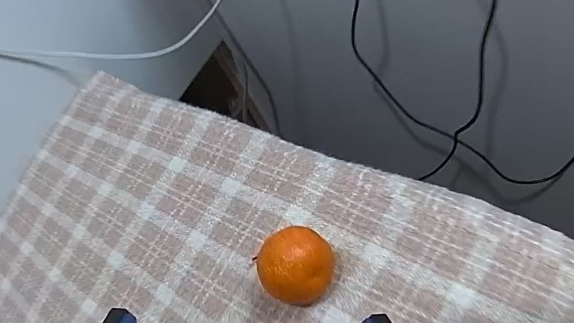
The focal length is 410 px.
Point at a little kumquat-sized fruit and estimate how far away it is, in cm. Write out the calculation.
Location: (296, 260)
Opposite edges: (278, 299), (313, 229)
Apparent size = sqrt((313 - 278)^2 + (299 - 229)^2) = 78 px
True size: about 3.7 cm
Depth = focal length * true size / apparent size = 410 * 3.7 / 78 = 19.4 cm
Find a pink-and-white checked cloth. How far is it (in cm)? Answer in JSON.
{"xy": [145, 204], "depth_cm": 27.2}
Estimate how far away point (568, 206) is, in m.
0.38
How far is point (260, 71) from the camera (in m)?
0.54
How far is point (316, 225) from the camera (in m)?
0.22
